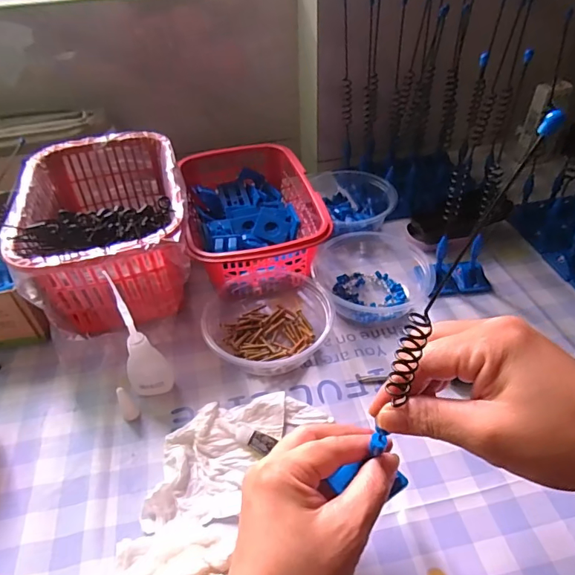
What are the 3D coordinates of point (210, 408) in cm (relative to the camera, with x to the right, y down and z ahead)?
(-6.3, 9.9, 37.0)

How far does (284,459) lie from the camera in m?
0.244

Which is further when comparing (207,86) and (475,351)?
(207,86)

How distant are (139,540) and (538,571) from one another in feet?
0.854

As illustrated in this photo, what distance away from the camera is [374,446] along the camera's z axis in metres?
0.259

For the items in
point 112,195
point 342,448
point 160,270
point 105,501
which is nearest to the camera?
point 342,448

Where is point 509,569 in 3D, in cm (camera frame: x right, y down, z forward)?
(14.2, 18.0, 28.8)

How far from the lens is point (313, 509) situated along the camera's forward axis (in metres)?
0.230

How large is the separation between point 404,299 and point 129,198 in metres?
0.357

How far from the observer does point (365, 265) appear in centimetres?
50.7

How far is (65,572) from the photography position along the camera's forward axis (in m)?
0.298

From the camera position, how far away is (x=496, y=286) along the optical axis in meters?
0.474

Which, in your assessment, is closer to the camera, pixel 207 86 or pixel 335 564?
pixel 335 564

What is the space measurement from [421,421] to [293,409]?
0.544 feet

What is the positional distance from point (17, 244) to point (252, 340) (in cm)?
22.4

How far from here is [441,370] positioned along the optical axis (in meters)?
0.223

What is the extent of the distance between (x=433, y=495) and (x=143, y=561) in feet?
0.665

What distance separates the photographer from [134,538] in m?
0.311

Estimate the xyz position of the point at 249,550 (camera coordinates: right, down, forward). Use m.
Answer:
(-0.019, 0.130, 0.223)

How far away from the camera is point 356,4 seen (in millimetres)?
514

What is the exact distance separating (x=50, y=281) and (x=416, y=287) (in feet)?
1.134

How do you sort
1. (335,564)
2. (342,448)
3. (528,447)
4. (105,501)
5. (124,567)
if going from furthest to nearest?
(105,501) > (124,567) > (342,448) > (335,564) > (528,447)
